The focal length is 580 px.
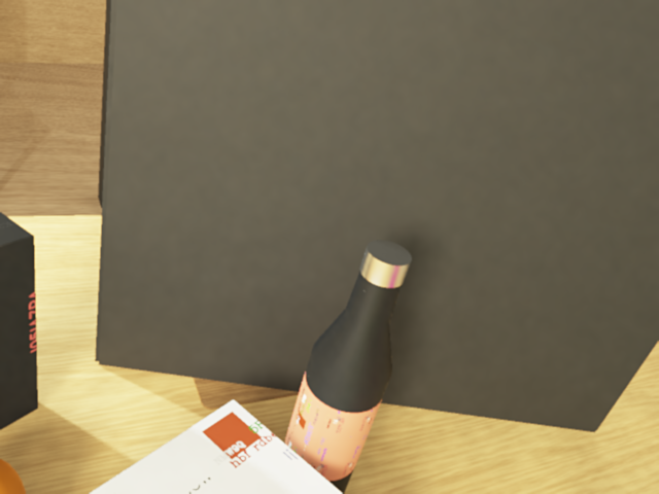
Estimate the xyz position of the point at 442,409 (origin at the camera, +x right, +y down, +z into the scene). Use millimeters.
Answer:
(115, 165, 592)

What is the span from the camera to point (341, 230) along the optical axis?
0.475m

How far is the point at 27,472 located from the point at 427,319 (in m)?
0.345

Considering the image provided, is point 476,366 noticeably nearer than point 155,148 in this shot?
No

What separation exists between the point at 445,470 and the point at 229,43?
1.341 ft

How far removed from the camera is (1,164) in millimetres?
2511

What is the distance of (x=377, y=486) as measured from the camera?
500 mm

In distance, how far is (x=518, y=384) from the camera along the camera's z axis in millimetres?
579

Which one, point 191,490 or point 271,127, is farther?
point 271,127

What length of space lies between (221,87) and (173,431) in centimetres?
29.0

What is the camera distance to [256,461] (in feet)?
1.339

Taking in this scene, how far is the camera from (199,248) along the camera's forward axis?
478 mm

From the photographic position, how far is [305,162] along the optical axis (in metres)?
0.443

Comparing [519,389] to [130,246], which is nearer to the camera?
[130,246]

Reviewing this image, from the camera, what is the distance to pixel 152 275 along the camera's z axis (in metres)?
0.489

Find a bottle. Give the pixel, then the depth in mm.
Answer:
[349,369], 393 mm

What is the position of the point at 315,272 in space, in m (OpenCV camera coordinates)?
(-0.012, 0.022, 0.496)

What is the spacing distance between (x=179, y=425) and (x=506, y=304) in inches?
12.13
